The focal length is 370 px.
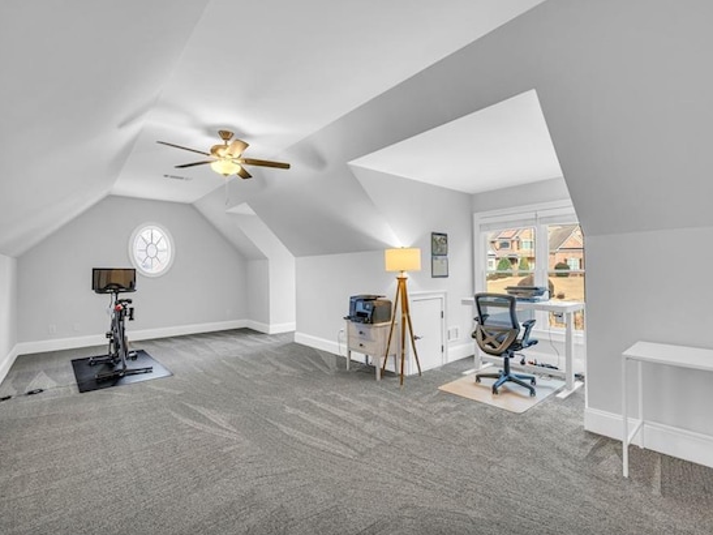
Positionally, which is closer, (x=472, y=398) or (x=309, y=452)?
(x=309, y=452)

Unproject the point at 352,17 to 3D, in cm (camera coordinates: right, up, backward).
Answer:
(-2, 139, -202)

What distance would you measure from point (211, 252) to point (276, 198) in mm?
3392

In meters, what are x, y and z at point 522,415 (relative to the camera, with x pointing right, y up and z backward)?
(1.50, -1.34, -3.30)

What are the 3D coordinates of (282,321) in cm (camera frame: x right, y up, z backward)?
(-159, -115, -786)

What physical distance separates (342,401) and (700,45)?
11.9ft

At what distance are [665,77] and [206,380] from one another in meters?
5.00

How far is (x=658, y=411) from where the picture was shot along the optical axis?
2.70 m

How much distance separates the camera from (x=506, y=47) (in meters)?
2.18

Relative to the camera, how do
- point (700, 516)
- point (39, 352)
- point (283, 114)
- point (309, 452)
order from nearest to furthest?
point (700, 516)
point (309, 452)
point (283, 114)
point (39, 352)

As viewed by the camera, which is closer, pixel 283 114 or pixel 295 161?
pixel 283 114

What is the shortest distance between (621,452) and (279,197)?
4.77 meters

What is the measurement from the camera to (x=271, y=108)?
3180 millimetres

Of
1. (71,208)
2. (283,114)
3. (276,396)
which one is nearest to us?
(283,114)

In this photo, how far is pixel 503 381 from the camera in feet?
12.7

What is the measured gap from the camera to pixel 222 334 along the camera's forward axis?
25.0 ft

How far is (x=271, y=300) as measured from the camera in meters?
7.73

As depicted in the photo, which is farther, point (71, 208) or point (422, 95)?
point (71, 208)

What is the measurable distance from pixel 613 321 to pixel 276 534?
2832mm

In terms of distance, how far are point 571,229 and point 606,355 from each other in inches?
90.4

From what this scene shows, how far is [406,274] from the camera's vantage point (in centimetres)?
491

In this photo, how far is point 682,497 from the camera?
2.13 meters

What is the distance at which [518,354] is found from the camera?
4.98 meters
